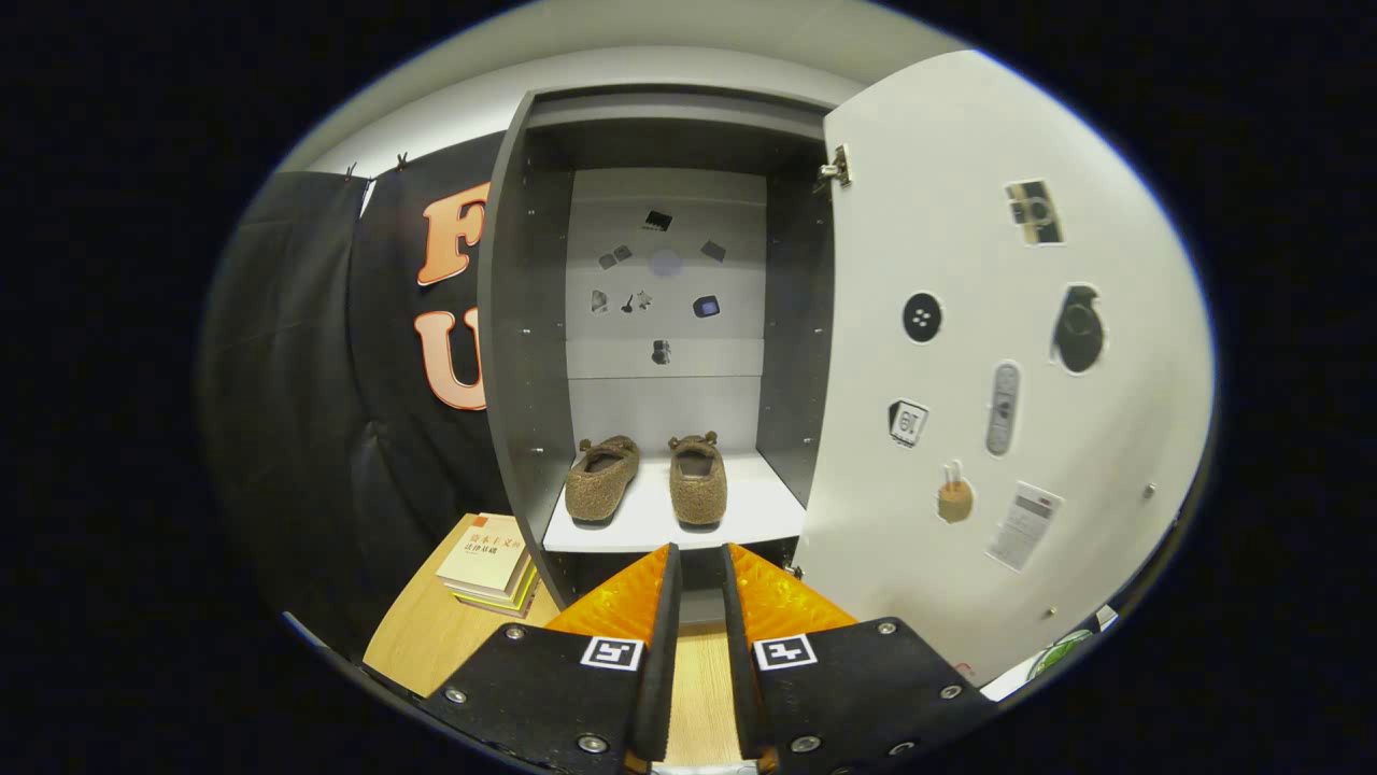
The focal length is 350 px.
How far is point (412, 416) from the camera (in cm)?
72.3
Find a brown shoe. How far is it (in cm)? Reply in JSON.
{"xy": [695, 459], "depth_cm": 46.9}
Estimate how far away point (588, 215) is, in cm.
49.9
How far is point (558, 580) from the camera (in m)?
0.383
